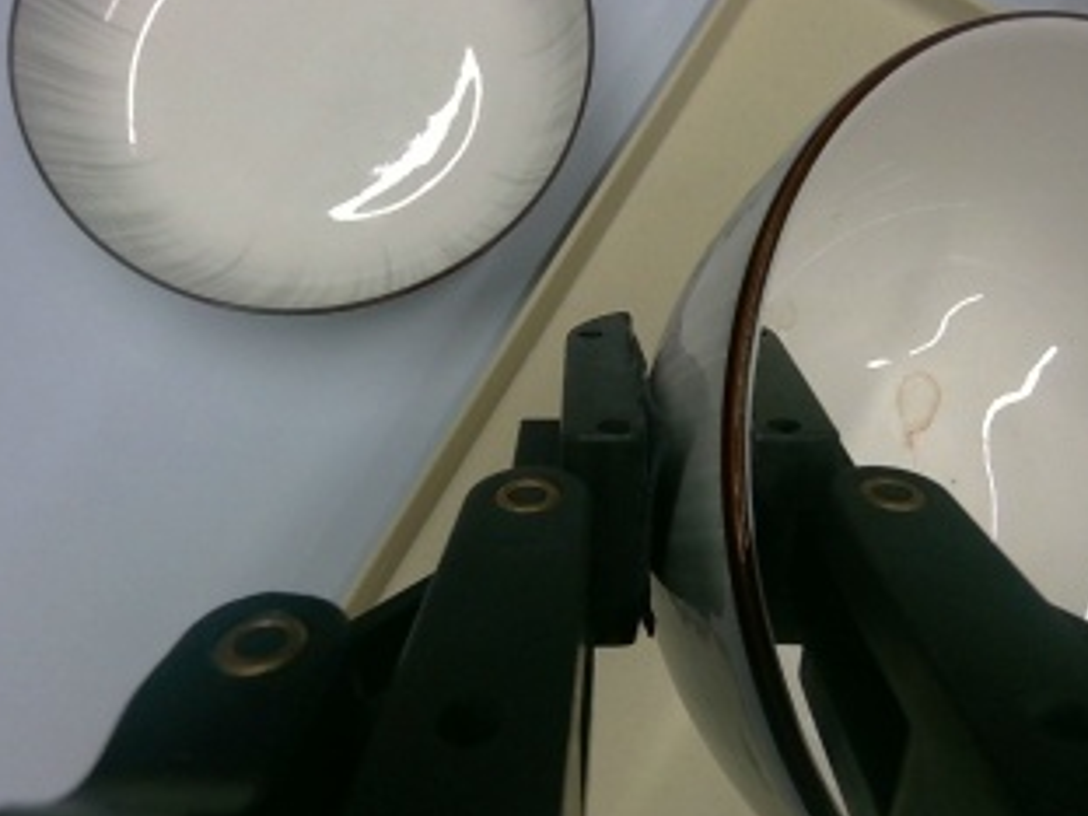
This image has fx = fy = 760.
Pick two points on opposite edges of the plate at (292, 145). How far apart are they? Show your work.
Actual size ≈ 16.2 cm
Edge pixels: (33, 152), (564, 152)
Size in the image = 564 − 33 = 531 px
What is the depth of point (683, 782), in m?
0.239
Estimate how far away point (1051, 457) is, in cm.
13.3
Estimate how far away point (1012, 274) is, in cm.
12.5
